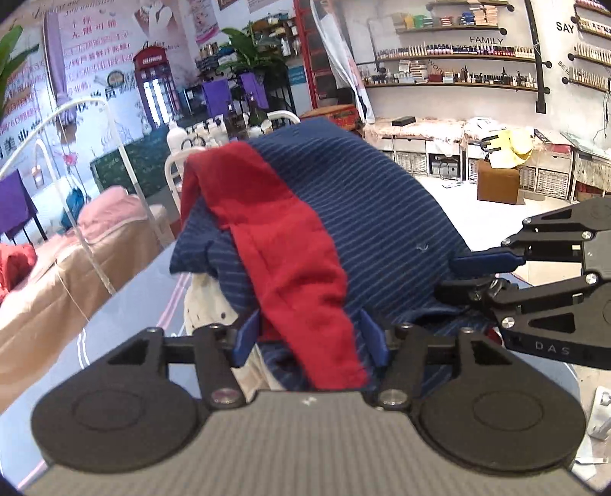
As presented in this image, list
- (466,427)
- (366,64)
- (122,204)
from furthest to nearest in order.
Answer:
(366,64), (122,204), (466,427)

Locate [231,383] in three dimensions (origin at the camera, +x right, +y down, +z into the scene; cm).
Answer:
(-2.0, 3.5, 6.4)

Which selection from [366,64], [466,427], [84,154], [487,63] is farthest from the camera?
[84,154]

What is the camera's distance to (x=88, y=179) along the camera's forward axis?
267.9 centimetres

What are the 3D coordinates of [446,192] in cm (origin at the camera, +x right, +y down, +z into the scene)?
(84.0, -32.1, 160.4)

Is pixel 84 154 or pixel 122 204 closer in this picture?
pixel 122 204

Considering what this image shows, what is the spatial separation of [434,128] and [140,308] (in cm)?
195.7

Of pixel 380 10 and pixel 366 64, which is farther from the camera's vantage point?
pixel 366 64

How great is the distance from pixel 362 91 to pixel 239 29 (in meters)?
2.078

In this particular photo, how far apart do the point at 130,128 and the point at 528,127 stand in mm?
4243

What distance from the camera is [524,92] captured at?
1330 millimetres

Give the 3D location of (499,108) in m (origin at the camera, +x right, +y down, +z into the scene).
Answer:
(1.341, -0.969, 1.534)

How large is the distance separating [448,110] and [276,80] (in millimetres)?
1878

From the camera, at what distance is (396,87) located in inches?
77.54

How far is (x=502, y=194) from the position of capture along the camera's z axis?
134.9 cm

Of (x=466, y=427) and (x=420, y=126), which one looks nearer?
(x=466, y=427)

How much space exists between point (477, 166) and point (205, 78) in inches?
144.03

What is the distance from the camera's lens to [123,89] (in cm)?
278.0

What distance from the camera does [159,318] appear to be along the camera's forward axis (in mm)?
379

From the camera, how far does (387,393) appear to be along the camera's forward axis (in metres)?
0.061

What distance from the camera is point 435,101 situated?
184.4 cm

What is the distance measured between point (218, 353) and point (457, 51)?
88.43 inches

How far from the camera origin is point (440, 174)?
175.0cm
